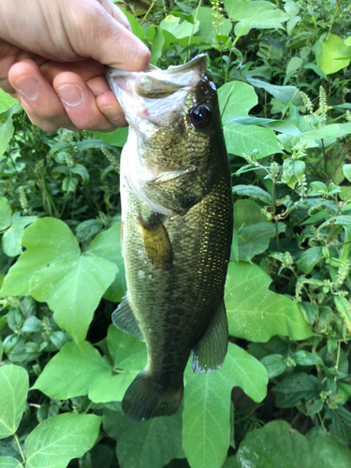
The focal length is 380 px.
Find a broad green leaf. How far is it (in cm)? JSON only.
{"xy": [259, 307], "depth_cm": 34.6}
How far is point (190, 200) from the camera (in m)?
0.241
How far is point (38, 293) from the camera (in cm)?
31.5
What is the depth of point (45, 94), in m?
0.272
